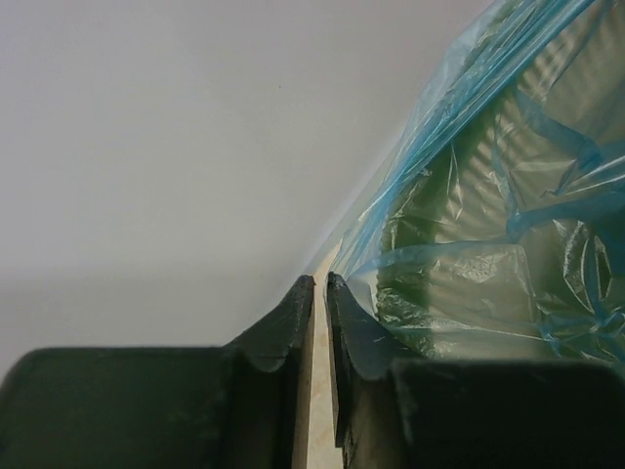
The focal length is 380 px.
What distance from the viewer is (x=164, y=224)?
476 millimetres

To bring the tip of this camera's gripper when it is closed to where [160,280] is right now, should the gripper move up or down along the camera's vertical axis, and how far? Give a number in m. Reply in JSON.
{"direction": "down", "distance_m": 0.044}

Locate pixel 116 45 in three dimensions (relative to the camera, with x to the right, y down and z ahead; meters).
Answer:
(-0.187, -0.177, 0.351)

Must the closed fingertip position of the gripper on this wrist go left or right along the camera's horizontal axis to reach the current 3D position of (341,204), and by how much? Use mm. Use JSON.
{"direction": "right", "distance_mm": 35}

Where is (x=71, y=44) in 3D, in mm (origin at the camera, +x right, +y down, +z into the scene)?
(-220, -171, 338)

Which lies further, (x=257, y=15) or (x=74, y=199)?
(x=74, y=199)

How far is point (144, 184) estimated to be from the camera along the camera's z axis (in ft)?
1.431

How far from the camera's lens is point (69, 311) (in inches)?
19.22

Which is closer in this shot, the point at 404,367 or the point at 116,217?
the point at 404,367

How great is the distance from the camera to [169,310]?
1.826 feet

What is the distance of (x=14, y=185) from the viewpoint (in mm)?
381

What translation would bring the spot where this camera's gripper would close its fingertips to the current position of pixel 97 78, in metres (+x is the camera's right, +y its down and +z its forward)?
(-0.211, -0.168, 0.211)

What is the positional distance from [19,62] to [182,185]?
18.4cm

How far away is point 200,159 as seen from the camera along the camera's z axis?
0.449 meters

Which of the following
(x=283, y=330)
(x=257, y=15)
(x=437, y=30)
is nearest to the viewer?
(x=283, y=330)

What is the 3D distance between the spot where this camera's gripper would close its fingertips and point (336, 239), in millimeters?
442

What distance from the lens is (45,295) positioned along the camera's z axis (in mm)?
461

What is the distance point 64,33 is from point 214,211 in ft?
0.778

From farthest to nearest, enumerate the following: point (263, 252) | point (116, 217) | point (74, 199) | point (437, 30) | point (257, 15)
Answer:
point (263, 252) > point (437, 30) > point (116, 217) > point (74, 199) > point (257, 15)

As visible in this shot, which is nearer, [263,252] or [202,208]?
[202,208]

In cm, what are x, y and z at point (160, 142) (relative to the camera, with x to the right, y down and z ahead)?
(-17.3, -10.2, 41.8)

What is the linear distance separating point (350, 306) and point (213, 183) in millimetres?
396

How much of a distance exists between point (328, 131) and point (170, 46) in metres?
0.210

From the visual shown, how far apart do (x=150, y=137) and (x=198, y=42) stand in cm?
11.1

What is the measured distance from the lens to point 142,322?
54.9cm

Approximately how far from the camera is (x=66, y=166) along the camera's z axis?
1.284 feet

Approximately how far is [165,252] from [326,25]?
13.37 inches
